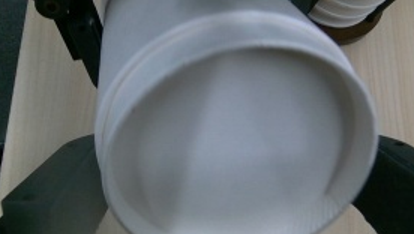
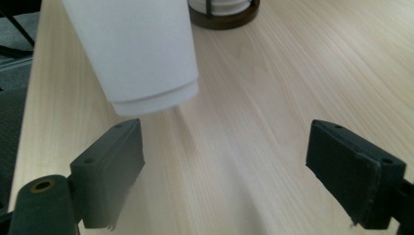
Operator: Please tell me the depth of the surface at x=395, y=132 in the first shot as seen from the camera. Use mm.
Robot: 278 millimetres
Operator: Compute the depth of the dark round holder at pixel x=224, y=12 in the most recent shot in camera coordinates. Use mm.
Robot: 264 millimetres
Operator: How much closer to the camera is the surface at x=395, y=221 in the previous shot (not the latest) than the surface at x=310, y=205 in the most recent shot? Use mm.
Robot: 67 millimetres
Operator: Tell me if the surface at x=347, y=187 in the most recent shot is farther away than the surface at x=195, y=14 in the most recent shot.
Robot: nope
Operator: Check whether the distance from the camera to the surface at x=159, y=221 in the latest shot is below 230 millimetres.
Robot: yep
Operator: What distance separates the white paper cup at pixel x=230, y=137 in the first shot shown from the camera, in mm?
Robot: 66 millimetres
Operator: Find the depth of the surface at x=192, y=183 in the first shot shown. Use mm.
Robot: 69 millimetres
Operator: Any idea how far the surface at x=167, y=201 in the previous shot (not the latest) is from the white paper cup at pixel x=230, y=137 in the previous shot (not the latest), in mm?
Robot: 19 millimetres
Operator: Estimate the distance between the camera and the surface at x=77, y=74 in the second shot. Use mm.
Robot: 247 millimetres
